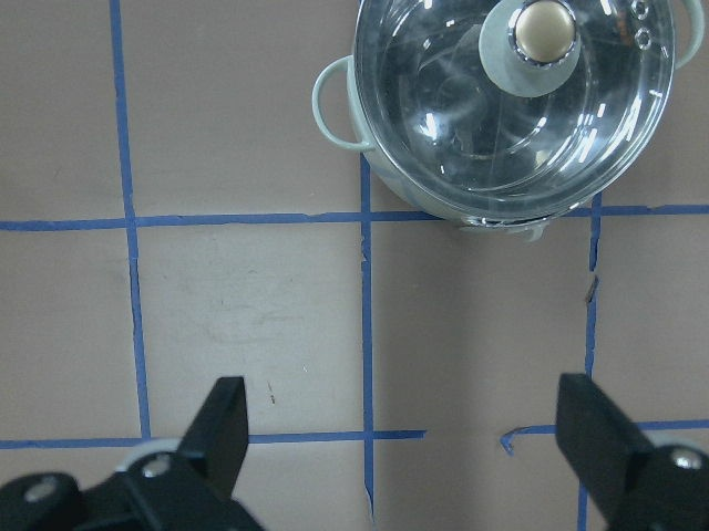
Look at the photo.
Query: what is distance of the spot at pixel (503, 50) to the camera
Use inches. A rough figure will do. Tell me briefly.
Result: In this image, the depth of the spot at pixel (503, 50) is roughly 14 in.
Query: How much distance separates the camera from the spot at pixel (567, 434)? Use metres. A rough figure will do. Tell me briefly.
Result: The spot at pixel (567, 434) lies at roughly 0.14 m from the camera.
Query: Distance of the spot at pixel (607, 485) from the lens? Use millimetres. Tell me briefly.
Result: Seen from the camera, the spot at pixel (607, 485) lies at a depth of 114 mm.
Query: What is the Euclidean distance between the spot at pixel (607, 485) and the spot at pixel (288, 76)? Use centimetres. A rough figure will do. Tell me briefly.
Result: The spot at pixel (607, 485) and the spot at pixel (288, 76) are 48 cm apart.
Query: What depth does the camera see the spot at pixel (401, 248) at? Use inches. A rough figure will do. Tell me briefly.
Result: Looking through the camera, the spot at pixel (401, 248) is about 21 in away.
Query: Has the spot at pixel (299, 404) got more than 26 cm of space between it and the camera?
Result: Yes.
